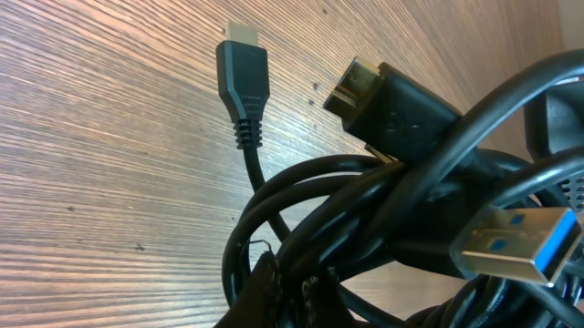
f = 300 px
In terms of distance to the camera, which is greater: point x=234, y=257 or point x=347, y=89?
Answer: point x=234, y=257
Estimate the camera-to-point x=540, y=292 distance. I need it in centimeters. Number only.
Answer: 8.8
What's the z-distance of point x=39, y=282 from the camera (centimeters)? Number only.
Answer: 17.6
